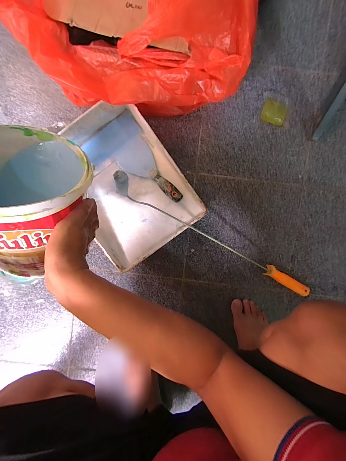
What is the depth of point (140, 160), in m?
0.463
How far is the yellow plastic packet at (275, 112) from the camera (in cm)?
52.2
